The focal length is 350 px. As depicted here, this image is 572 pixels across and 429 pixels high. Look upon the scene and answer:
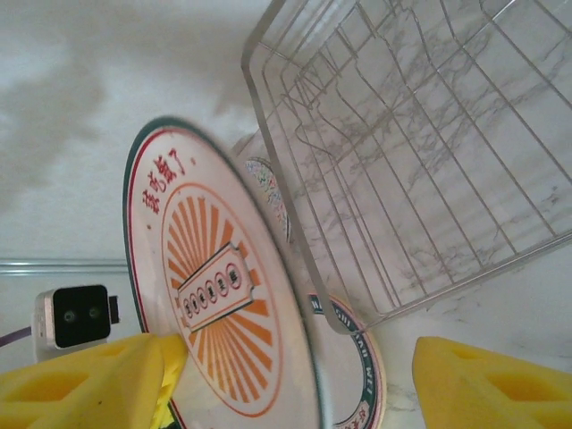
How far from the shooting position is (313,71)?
0.530 meters

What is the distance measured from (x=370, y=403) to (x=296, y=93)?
450mm

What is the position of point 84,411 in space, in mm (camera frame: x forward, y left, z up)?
(60, 35, -33)

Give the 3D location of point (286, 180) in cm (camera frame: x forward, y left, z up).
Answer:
(56.8, -0.1, 6.0)

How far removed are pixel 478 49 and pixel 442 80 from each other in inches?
1.63

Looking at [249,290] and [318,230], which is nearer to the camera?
[249,290]

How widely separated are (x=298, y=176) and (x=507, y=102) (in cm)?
29.2

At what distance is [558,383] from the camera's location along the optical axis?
0.066 metres

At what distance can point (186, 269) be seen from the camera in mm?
183

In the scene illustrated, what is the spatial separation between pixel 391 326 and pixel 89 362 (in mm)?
377

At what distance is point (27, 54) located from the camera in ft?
1.340

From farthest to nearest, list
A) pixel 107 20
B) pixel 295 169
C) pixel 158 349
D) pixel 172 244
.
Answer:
pixel 295 169 > pixel 107 20 > pixel 172 244 > pixel 158 349

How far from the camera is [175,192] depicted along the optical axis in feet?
0.560

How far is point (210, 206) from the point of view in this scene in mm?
147

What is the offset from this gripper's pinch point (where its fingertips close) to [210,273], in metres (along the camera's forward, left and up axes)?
(0.068, 0.035, 0.010)

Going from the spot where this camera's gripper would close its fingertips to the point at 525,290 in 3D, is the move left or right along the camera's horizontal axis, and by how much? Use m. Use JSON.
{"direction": "right", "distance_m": 0.207}

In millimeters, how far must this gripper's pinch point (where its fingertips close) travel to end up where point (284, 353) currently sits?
34

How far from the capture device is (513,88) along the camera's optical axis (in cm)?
32.2

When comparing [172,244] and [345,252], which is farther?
[345,252]

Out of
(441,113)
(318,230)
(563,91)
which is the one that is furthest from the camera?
(318,230)

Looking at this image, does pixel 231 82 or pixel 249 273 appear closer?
pixel 249 273

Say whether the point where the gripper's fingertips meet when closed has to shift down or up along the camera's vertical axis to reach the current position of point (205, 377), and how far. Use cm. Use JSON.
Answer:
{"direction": "down", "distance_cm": 4.9}

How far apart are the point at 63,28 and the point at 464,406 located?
0.502 meters

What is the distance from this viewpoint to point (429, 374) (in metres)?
0.084

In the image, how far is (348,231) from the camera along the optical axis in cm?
46.2

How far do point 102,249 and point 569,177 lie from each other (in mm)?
920

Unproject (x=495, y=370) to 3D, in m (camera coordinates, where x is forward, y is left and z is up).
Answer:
(0.071, -0.043, -0.031)
